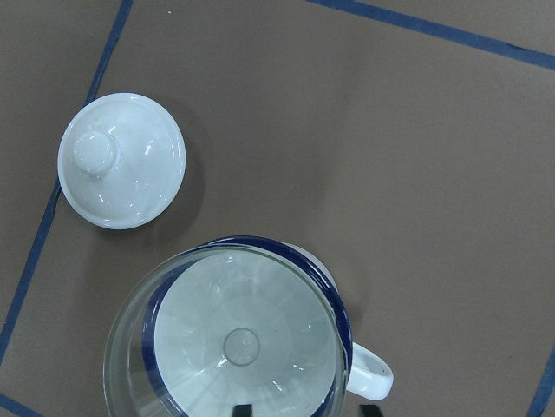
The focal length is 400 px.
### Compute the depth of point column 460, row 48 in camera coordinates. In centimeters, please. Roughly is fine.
It's 29 cm away.

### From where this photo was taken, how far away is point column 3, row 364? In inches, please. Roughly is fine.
It's about 13 in away.

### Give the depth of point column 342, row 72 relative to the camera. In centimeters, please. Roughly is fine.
30 cm or so.

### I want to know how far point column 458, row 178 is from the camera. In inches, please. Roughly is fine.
I'd say 11 in.

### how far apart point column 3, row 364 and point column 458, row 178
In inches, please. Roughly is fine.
Close to 16 in.

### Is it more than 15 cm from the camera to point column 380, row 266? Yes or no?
Yes

